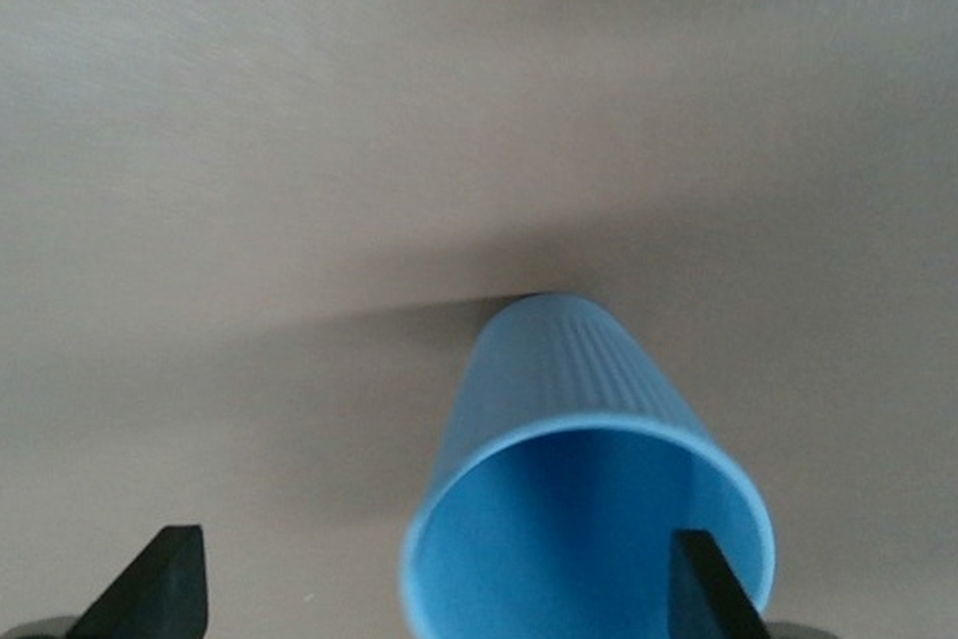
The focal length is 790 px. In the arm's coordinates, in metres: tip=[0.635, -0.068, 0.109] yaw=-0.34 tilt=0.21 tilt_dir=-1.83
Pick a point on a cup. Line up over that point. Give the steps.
Cup: pixel (576, 460)
Going straight down, the gripper lands at: (441, 498)
Gap right in the picture ≈ 0.042 m
Gap up in the picture ≈ -0.031 m (measured in the arm's xy plane; from this camera angle, the point appears above the landing spot)
Picture right, in the arm's axes = (cos(yaw), sin(yaw)) = (cos(-0.34), sin(-0.34)) = (0.943, -0.333)
Picture up, in the arm's axes = (-sin(yaw), cos(yaw)) = (0.333, 0.943)
Move = gap right · picture right + gap up · picture up = 0.042 · (0.943, -0.333) + (-0.031) · (0.333, 0.943) = (0.029, -0.043) m
New position = tip + move = (0.635, -0.068) + (0.029, -0.043) = (0.664, -0.111) m
Distance to move = √(0.029² + (-0.043)²) = 0.052 m
Lined up before moving (within 0.02 m)? 0.052 ≥ 0.02, so no
